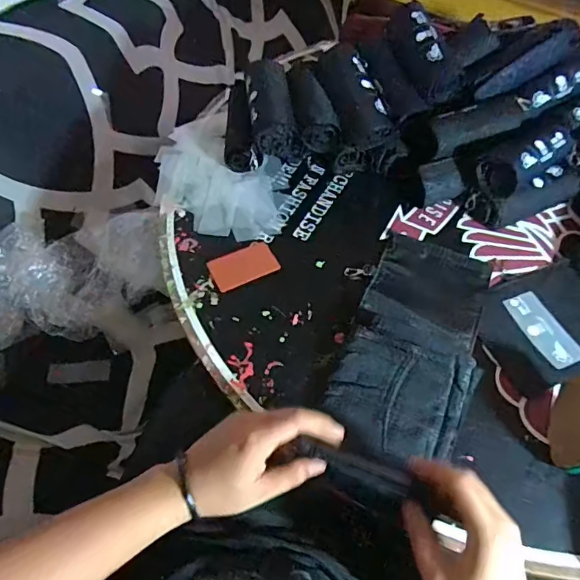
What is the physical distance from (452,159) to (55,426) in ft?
2.457

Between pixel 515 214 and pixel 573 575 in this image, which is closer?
pixel 573 575

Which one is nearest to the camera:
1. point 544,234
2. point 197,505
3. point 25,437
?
point 197,505

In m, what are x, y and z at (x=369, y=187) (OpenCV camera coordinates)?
(0.120, -0.155, 0.727)

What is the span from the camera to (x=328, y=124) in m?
0.686

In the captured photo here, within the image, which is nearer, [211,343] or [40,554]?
[40,554]

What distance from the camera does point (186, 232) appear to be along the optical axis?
0.665 metres

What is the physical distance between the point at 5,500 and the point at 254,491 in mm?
530

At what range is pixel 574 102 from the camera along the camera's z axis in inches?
27.95

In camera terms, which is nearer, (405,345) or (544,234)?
(405,345)

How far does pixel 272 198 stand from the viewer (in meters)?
0.710

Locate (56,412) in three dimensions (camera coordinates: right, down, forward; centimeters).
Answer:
(-38.9, 20.4, 80.4)

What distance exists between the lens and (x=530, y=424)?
52.5 cm

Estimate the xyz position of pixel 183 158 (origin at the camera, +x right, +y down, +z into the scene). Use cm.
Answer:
(-16.6, -20.5, 74.8)

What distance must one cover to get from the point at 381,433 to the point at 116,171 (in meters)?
0.803

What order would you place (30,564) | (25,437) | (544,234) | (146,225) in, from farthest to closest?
(146,225) → (25,437) → (544,234) → (30,564)

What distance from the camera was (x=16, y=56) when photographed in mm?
954

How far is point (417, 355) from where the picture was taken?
0.534m

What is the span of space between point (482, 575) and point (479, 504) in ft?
0.160

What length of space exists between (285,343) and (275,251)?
0.453ft

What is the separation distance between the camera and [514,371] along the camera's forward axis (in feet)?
1.835

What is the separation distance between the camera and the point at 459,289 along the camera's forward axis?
622mm

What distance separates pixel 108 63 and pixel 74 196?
0.316 metres
